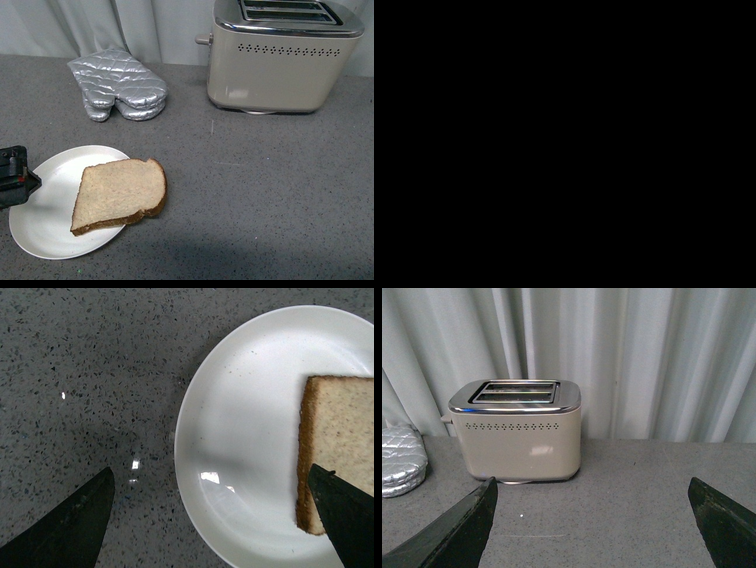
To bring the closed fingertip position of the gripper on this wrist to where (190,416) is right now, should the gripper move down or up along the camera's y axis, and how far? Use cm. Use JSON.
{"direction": "up", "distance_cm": 2.8}

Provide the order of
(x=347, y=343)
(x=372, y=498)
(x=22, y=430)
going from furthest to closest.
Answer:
(x=347, y=343) → (x=22, y=430) → (x=372, y=498)

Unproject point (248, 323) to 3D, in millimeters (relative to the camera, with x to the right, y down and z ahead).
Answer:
(38, -67, 144)

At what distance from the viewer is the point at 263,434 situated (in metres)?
0.16

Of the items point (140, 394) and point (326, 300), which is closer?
point (140, 394)

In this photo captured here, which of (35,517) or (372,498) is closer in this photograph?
(372,498)

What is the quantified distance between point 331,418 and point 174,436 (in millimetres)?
108

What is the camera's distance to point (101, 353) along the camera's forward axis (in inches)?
5.94

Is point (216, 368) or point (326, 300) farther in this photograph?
point (326, 300)

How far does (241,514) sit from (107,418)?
0.11 m

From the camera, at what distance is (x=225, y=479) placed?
6.26 inches

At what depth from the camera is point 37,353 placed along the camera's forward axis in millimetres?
145

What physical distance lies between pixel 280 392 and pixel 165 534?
0.415ft

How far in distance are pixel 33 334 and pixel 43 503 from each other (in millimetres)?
106

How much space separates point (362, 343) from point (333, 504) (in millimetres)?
142

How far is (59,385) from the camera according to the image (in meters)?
0.15

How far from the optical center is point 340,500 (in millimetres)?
81

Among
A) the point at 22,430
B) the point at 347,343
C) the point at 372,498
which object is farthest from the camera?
the point at 347,343

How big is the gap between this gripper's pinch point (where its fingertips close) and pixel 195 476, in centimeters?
5.3

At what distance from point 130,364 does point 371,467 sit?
0.18 metres

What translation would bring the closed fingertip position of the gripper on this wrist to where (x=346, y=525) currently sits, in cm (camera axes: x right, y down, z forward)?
(4.5, 1.4, -2.3)

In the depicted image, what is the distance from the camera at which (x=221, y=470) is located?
15.9 centimetres

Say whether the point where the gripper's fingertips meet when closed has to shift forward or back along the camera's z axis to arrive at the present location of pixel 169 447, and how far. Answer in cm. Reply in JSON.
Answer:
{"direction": "forward", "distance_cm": 5.5}

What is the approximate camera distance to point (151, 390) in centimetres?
15.6

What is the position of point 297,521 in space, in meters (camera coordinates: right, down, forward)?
(0.079, 0.064, 0.164)

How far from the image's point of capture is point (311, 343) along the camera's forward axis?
16.6 centimetres

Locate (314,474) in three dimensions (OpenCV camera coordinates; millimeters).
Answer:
(53, 18, 97)
